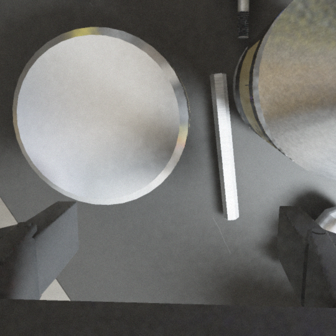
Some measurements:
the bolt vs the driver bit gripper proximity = The driver bit.
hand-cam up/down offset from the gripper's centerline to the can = 4.9 cm up.
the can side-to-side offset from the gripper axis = 3.6 cm to the left.
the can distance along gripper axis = 1.7 cm.
